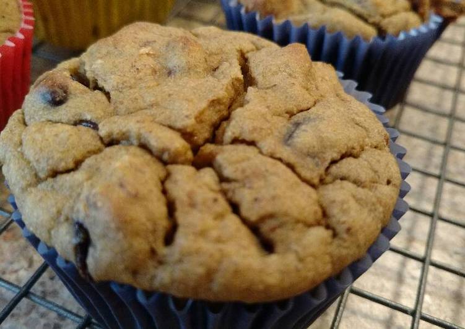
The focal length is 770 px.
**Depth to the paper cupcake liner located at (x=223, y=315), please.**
134 millimeters

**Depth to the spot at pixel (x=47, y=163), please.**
136 millimeters

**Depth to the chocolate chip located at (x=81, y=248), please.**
128 millimeters

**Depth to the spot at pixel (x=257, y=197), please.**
128 millimeters

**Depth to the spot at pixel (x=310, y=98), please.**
152 millimeters

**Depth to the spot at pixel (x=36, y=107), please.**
147 millimeters

